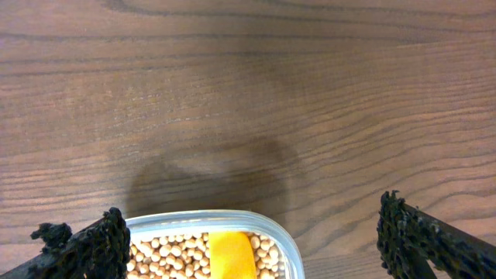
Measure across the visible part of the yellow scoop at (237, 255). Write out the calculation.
Real size ≈ 2.9 cm
Edge pixels: (211, 257), (253, 254)
Size in pixels = √((253 - 211)² + (257 - 254)²) = 42 px
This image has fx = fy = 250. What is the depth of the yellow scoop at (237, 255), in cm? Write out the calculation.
Depth = focal length · real size / size in pixels = 250 · 2.9 / 42 = 17.3 cm
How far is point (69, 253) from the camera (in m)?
0.067
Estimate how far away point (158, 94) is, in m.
0.231
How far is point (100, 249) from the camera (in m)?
0.080
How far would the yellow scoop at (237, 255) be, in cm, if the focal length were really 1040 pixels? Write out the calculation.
Depth = focal length · real size / size in pixels = 1040 · 2.9 / 42 = 71.8 cm
